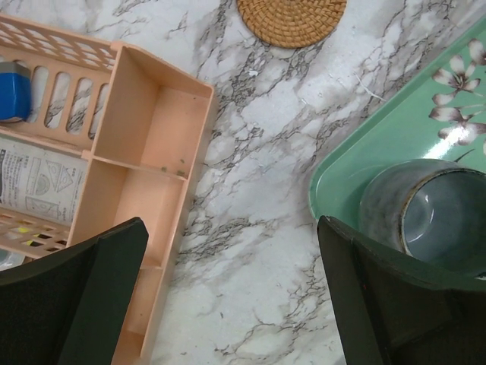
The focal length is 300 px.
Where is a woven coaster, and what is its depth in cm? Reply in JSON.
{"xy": [284, 23], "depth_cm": 28.6}
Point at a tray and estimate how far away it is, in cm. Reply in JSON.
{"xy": [421, 125], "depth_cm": 28.3}
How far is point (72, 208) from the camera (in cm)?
28.4
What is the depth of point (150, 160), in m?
0.295
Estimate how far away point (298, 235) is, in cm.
29.3
